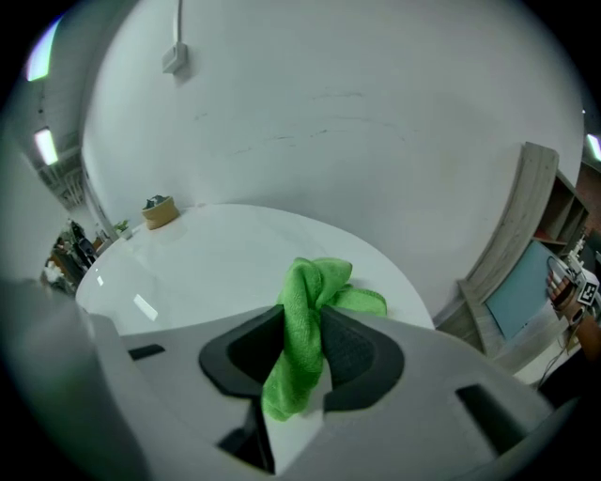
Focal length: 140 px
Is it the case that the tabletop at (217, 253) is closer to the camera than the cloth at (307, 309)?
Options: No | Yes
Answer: No
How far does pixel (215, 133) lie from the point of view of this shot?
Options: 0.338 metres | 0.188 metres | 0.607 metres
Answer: 0.338 metres
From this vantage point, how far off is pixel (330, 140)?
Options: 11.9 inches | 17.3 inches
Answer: 11.9 inches
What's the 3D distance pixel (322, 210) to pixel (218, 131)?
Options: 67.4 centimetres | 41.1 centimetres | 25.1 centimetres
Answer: 41.1 centimetres
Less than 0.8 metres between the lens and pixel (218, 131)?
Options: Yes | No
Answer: Yes
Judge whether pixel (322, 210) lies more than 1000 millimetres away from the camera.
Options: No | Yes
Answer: No
